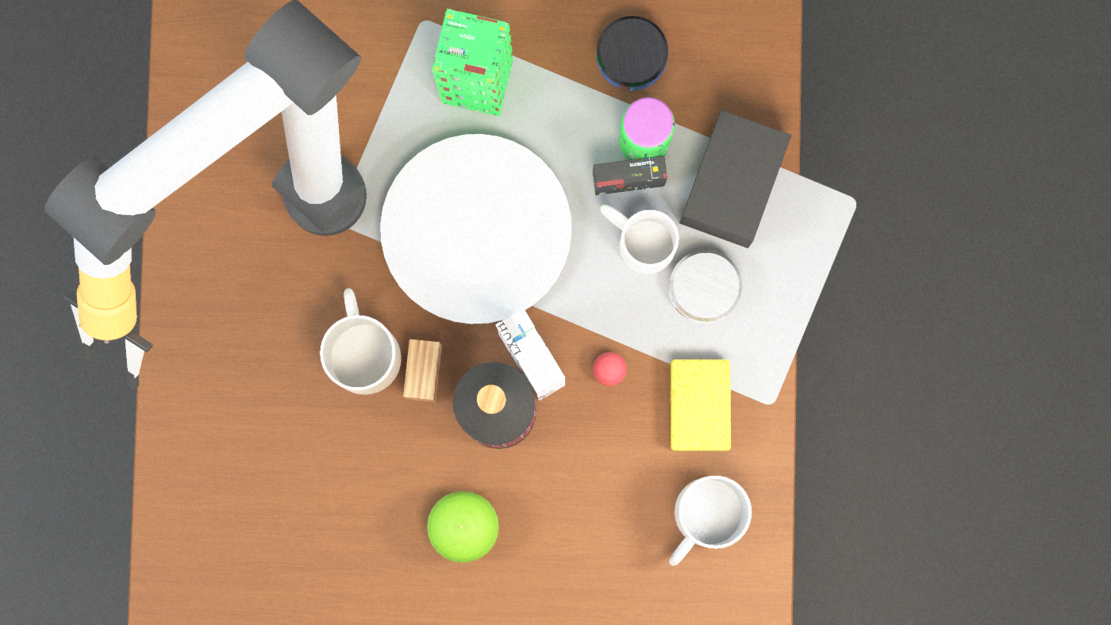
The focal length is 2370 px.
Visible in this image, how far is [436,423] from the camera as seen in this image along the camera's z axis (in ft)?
9.181

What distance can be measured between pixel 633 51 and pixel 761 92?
6.42 inches

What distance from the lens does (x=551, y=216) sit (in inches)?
110.37

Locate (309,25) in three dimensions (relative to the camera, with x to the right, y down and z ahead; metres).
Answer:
(-0.225, -0.263, 2.171)

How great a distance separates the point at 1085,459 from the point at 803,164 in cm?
63.3

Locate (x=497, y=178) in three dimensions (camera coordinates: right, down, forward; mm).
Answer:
(-69, -160, 2817)

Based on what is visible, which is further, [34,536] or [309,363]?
[34,536]

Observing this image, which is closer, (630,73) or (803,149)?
(630,73)

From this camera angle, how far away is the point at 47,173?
3721mm

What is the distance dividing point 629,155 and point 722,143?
11.3 cm

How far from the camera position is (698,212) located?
2.739m

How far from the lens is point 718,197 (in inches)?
107.90

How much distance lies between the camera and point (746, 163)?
274.4 centimetres

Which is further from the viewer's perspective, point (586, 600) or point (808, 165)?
point (808, 165)

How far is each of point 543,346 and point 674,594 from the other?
0.362 metres

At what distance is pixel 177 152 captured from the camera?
224.6 centimetres

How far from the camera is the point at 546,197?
280.5 cm
